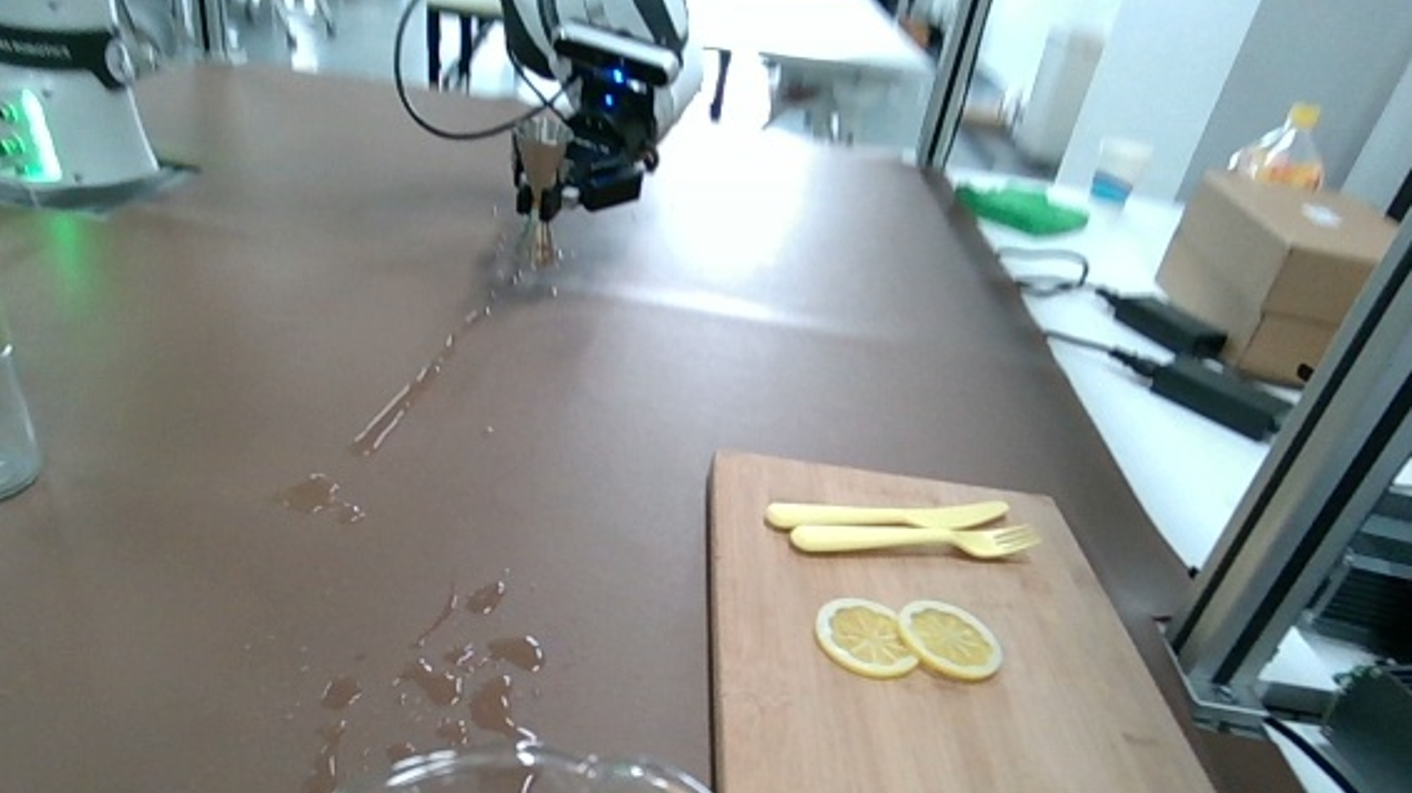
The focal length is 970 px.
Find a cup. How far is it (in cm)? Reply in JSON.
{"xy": [1121, 163], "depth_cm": 138.7}
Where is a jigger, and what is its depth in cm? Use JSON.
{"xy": [545, 133], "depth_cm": 86.5}
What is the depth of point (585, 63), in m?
0.85
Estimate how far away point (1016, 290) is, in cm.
106.2
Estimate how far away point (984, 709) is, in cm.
48.4
